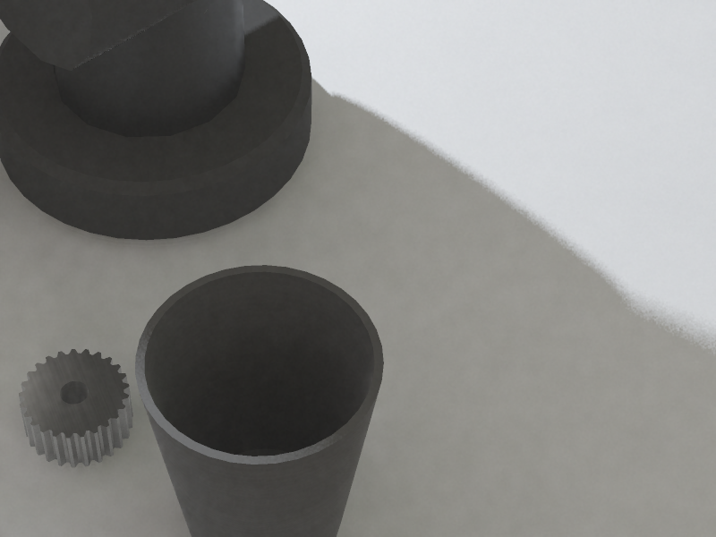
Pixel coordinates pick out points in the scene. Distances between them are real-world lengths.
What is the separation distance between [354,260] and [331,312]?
12.6 cm

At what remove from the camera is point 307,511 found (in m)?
0.570

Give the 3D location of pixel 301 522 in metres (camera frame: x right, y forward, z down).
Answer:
(-0.019, 0.575, 0.085)

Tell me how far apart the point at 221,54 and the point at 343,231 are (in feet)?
0.297

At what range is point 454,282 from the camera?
27.59 inches

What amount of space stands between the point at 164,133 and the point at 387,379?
13.8 cm

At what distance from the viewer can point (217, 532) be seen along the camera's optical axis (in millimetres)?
583

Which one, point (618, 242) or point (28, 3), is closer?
point (28, 3)

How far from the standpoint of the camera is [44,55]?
654 millimetres

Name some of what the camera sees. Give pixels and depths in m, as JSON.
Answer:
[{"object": "gear", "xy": [76, 407], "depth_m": 0.632}]

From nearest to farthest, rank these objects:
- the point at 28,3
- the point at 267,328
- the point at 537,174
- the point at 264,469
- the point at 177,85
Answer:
the point at 264,469 → the point at 267,328 → the point at 28,3 → the point at 177,85 → the point at 537,174

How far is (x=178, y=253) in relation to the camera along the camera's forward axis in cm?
70.7

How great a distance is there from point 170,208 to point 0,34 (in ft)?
0.511

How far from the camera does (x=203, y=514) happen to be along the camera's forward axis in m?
0.576

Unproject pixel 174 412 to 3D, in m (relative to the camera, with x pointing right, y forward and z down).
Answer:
(-0.064, 0.593, 0.050)

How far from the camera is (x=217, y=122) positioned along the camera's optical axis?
70.7 cm

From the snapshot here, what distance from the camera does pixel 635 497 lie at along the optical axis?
2.088ft

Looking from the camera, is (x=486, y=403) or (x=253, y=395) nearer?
(x=253, y=395)
